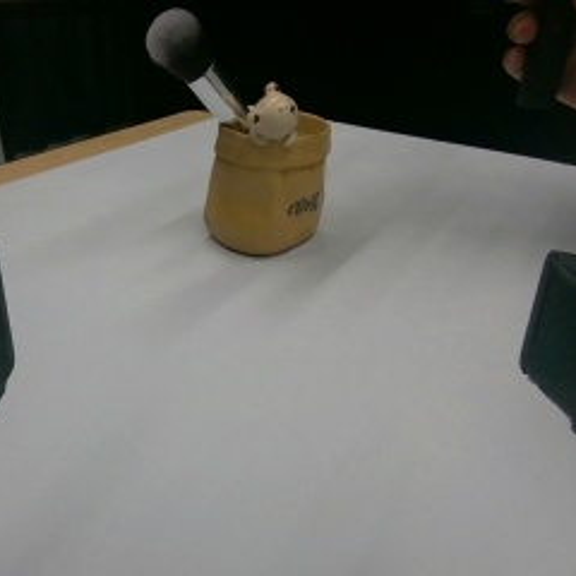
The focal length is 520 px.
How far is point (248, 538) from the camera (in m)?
0.179
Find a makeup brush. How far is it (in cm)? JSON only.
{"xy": [176, 39], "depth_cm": 29.1}
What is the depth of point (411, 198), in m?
0.452
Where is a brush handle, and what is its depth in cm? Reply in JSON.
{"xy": [550, 46], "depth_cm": 32.3}
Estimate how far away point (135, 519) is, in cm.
18.4
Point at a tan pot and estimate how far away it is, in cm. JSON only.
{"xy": [267, 178], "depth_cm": 32.2}
